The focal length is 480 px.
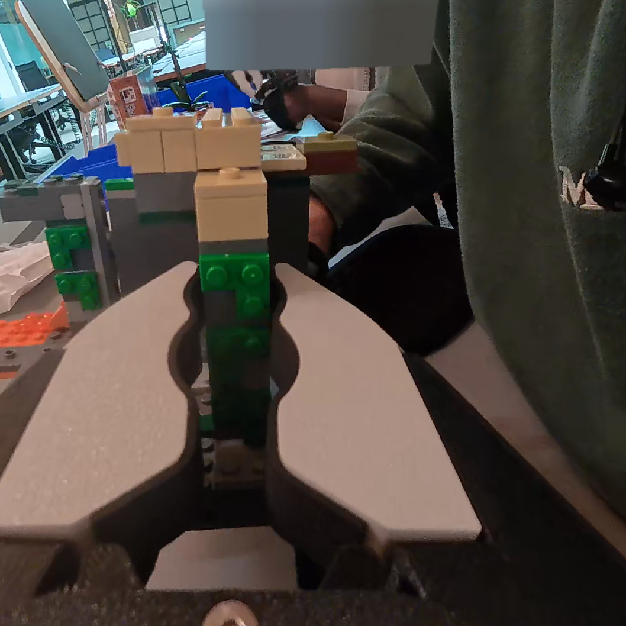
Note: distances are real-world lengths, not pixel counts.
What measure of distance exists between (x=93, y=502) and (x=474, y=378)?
0.961ft

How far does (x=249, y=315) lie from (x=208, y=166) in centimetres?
3.9

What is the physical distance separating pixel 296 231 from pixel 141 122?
5.2cm

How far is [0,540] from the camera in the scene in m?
0.056

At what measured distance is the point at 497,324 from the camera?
0.294 m

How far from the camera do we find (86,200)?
0.143m

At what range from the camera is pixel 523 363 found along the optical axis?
0.915 ft

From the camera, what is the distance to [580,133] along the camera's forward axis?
20.1 centimetres

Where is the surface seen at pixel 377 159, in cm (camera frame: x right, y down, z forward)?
(4.8, -12.6, 39.6)

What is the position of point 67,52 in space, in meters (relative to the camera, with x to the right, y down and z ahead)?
(-0.554, -0.587, 0.981)

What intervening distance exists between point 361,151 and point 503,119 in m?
0.152

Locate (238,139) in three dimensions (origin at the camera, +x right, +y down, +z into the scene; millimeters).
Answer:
(-19, -42, 113)

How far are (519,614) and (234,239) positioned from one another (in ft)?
0.275

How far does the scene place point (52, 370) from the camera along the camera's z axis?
0.081 meters

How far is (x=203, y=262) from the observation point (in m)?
0.110

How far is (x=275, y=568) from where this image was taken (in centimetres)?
23.4

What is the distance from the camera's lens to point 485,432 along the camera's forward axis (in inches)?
3.29
